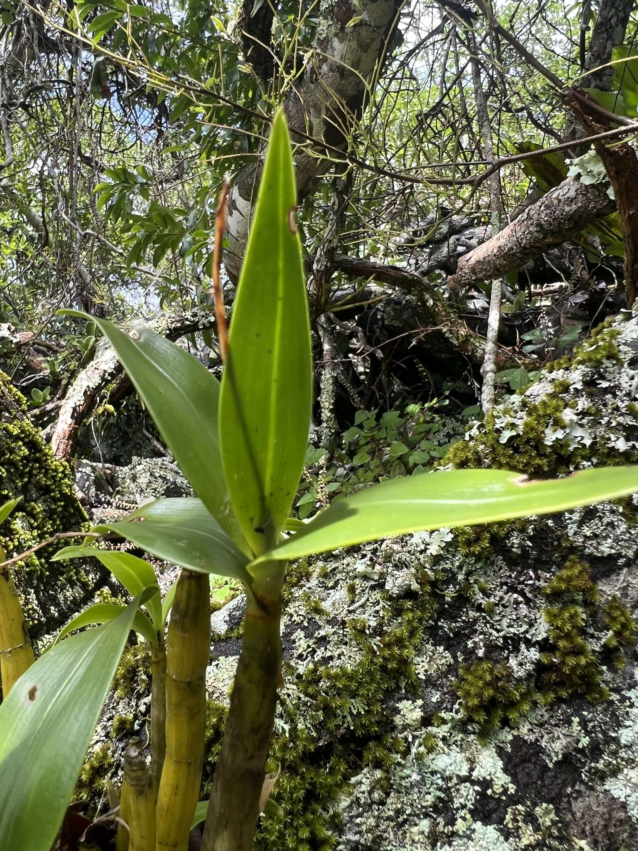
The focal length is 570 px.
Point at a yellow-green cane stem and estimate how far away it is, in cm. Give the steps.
Location: (157, 714)
Endpoints: (155, 798), (159, 635)
Size in pixels = √((159 - 155)² + (798 - 635)²) = 163 px
Actual size ≈ 7.4 cm
Depth = focal length · actual size / size in pixels = 570 · 7.4 / 163 = 25.9 cm
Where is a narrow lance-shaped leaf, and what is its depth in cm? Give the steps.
Location: (267, 360)
Endpoints: (257, 551), (280, 115)
Size in pixels = √((280 - 257)² + (551 - 115)²) = 437 px
Actual size ≈ 14.1 cm
Depth = focal length · actual size / size in pixels = 570 · 14.1 / 437 = 18.4 cm
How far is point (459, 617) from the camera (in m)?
0.349
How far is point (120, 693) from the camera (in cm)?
36.9
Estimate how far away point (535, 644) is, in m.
0.325
